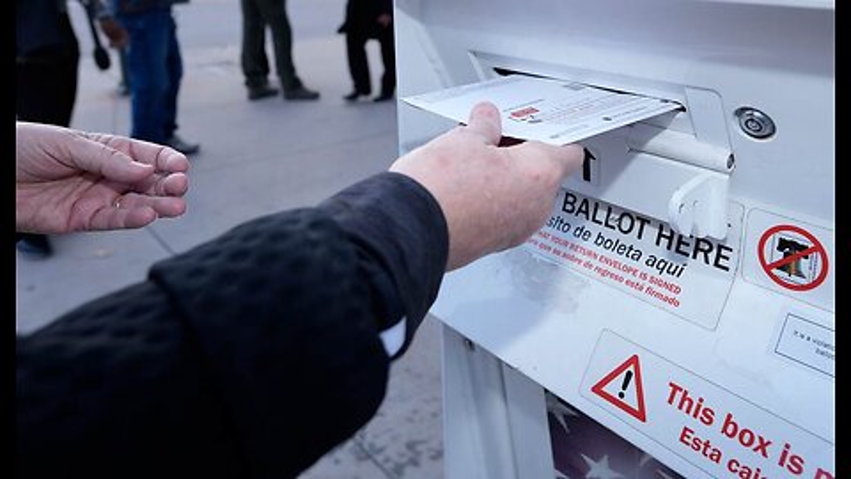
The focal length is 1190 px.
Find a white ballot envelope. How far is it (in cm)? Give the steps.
Position in the image: (545, 107)
Opposite edges: (403, 100), (679, 107)
Size in pixels = √((679 − 403)² + (107 − 100)²) = 276 px
Real size ≈ 22.3 cm
Distance from the camera = focal length × real size ÷ size in pixels = 1190 × 22.3 ÷ 276 = 96.1 cm
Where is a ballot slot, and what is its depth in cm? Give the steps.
Position in the image: (648, 148)
Opposite edges: (474, 52), (726, 201)
Size in pixels = √((726 − 474)² + (201 − 52)²) = 293 px
Real size ≈ 23.8 cm
Distance from the camera = focal length × real size ÷ size in pixels = 1190 × 23.8 ÷ 293 = 96.7 cm
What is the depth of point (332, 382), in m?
0.738
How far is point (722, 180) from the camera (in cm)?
94.2
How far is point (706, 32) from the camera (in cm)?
89.0
